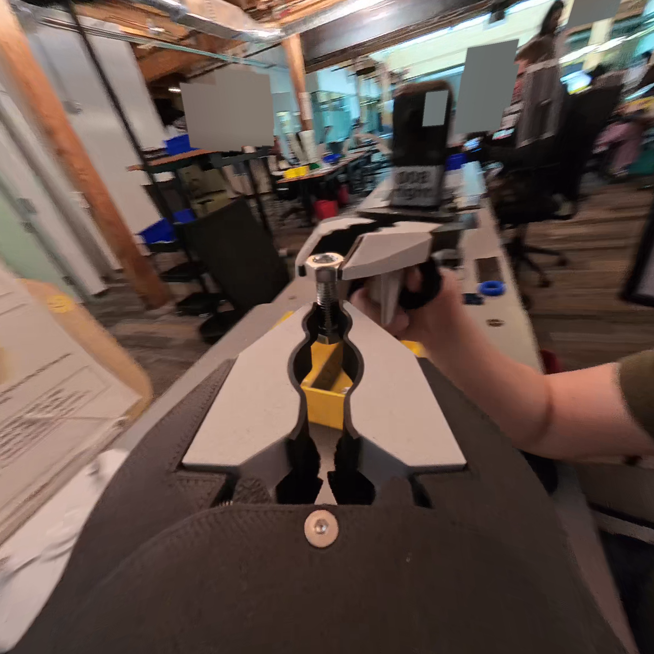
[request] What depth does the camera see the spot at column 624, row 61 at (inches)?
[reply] 157.6 inches
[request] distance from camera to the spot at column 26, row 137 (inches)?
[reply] 130.9 inches
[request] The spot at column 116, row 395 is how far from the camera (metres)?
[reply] 0.410 metres
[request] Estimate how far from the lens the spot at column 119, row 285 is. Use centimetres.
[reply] 393.7 centimetres
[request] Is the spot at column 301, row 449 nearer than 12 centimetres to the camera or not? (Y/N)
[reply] Y
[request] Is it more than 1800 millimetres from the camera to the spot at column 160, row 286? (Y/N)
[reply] Y
